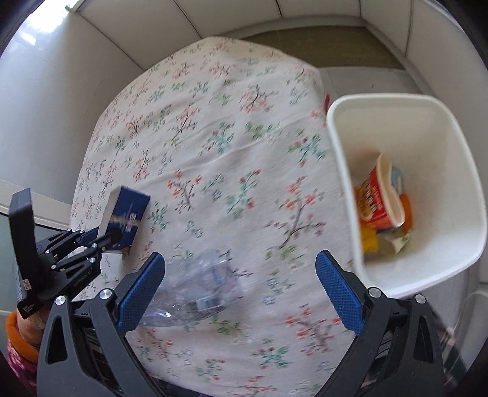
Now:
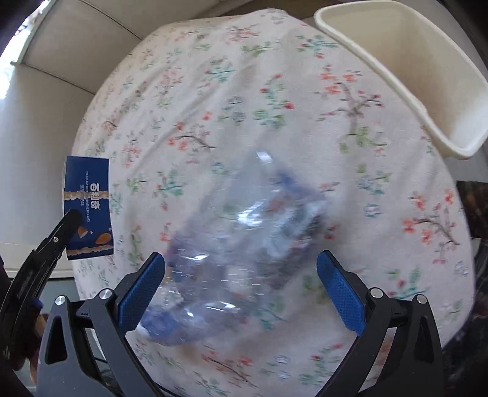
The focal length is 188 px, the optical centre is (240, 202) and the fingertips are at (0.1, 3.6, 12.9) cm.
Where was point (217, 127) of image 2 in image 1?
[200, 194]
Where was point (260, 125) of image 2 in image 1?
[225, 209]
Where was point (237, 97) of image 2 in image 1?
[222, 176]
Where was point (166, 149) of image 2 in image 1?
[165, 189]
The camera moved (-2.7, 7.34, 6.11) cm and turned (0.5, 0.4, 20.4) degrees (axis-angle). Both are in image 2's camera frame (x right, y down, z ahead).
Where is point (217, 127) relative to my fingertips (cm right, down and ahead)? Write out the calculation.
Same point in image 1: (200, 194)
Lens distortion: small
With the camera's turn undone = (200, 194) rotated by (-0.5, -0.4, -20.4) degrees = (199, 210)
Parallax in y = 210 - 127 = 83 px
Pixels from centre = 210 - 202 = 8 px
Depth = (focal length * move down - pixels from centre * move ahead) / parallax = (188 * 7.34 - 8 * 6.11) / 83 = (1379.92 - 48.88) / 83 = 1331.04 / 83 = 16.0 cm
Right of the camera ~ -2.0 cm
Down from the camera ~ -6.8 cm
From the fingertips = (right, down, depth) - fingertips = (-2.0, -6.8, 16.0) - (0.1, 3.6, 12.9) = (-2.1, -10.4, 3.1) cm
Between the fingers? no
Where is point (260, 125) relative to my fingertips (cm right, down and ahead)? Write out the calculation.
Same point in image 1: (225, 209)
Lens distortion: small
With the camera's turn undone = (225, 209) rotated by (-0.5, -0.4, -20.4) degrees = (227, 216)
Parallax in y = 216 - 125 = 91 px
Pixels from centre = 216 - 202 = 14 px
Depth = (focal length * move down - pixels from centre * move ahead) / parallax = (188 * 7.34 - 14 * 6.11) / 91 = (1379.92 - 85.54) / 91 = 1294.38 / 91 = 14.2 cm
Right of the camera ~ 1.6 cm
Down from the camera ~ -6.2 cm
From the fingertips = (right, down, depth) - fingertips = (1.6, -6.2, 14.2) - (0.1, 3.6, 12.9) = (1.5, -9.8, 1.3) cm
Between the fingers? no
